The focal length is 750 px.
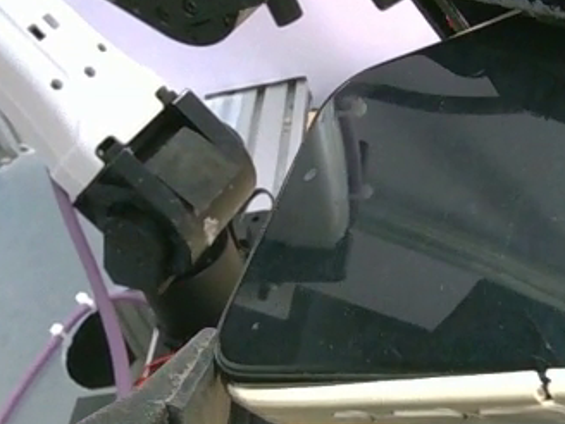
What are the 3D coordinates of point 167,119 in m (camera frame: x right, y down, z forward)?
(-0.058, -0.047, 0.392)

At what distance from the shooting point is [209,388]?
0.116m

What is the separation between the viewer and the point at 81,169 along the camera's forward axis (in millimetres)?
381

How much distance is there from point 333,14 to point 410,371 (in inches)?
23.20

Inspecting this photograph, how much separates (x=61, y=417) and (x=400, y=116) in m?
0.388

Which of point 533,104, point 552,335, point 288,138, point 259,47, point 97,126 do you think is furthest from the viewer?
point 259,47

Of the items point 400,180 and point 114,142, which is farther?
point 114,142

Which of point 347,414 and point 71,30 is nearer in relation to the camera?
point 347,414

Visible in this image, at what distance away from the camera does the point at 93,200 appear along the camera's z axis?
391 mm

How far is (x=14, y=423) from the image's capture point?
18.26 inches

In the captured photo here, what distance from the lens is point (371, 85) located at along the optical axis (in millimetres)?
143

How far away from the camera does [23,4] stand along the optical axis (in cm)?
37.3

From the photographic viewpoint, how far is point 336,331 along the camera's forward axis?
10.8 centimetres

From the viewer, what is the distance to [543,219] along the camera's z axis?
9.6cm

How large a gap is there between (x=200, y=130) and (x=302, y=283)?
0.288 m

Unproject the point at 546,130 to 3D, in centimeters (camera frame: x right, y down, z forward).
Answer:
(3.8, -1.2, 10.6)

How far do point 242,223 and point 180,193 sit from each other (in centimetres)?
15.7

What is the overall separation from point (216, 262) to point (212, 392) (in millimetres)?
310

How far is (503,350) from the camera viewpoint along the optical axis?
0.287 feet

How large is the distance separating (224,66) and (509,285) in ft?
2.098

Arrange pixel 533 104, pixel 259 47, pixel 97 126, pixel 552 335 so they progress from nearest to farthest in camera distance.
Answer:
pixel 552 335, pixel 533 104, pixel 97 126, pixel 259 47

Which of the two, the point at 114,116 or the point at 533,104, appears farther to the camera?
the point at 114,116

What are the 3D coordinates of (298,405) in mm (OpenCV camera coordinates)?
(2, 28, 107)
